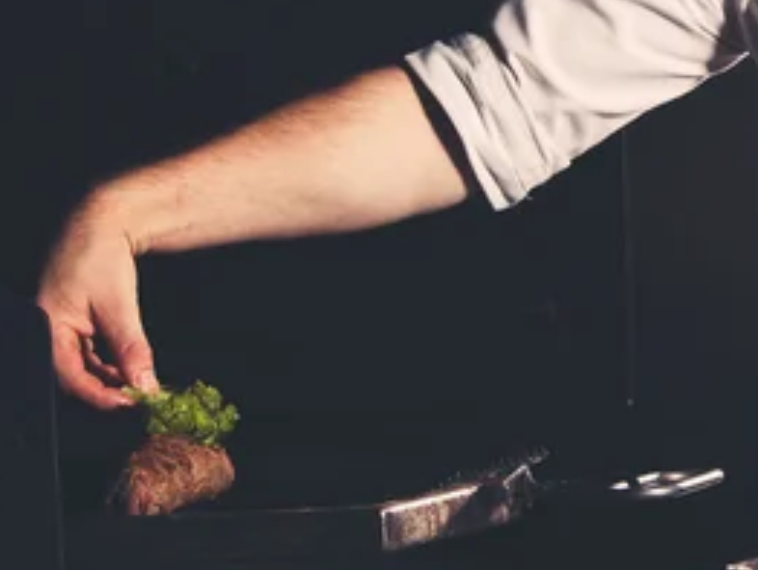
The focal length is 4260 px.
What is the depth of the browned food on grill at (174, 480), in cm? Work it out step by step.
Edge pixels: (119, 476), (234, 476)
Actual size ~ 8.2 cm
Size in the image = 234 - 119 = 115 px
Distance = focal length * actual size / size in the image = 4260 * 8.2 / 115 = 303.8 cm
